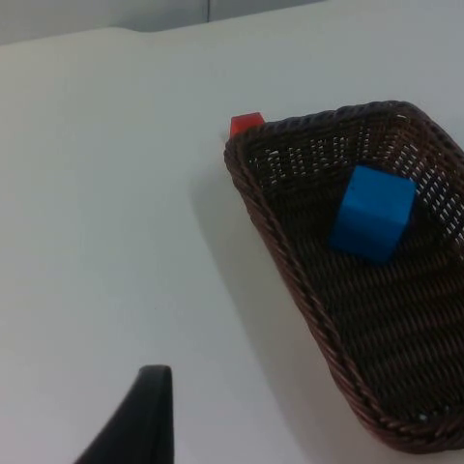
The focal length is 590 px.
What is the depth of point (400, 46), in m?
0.72
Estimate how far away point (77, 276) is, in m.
0.49
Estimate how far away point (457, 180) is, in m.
0.49
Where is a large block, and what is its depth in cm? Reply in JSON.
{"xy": [371, 214], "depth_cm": 45.4}
